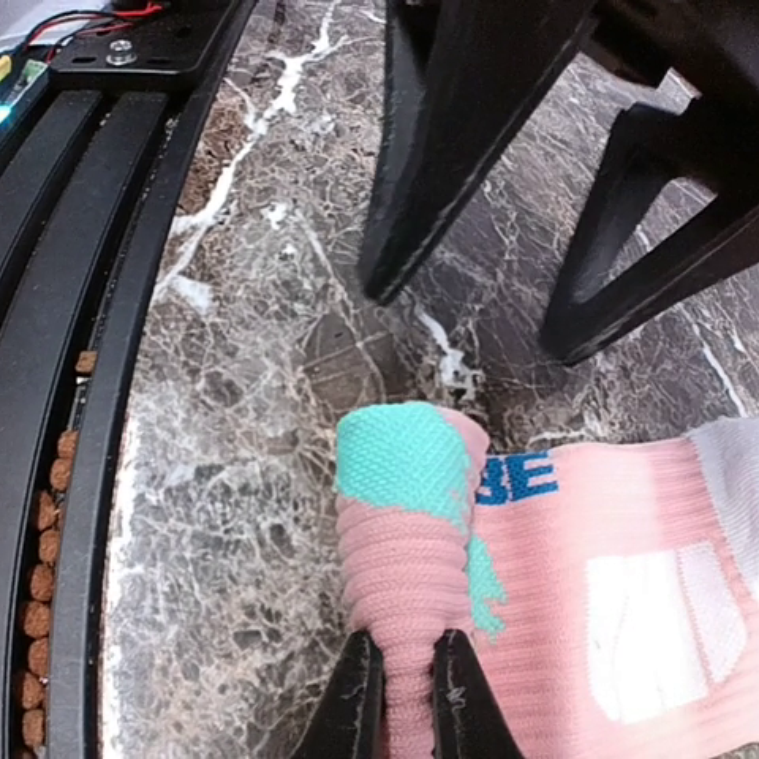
Should the end effector go left or right so it's aligned with the sock at (671, 604)? Reply in plain English. Looks like right.
In the direction the fingers point, how far is the sock at (671, 604) ahead of the jaws? Reply in plain English. That'd be 0.017 m.
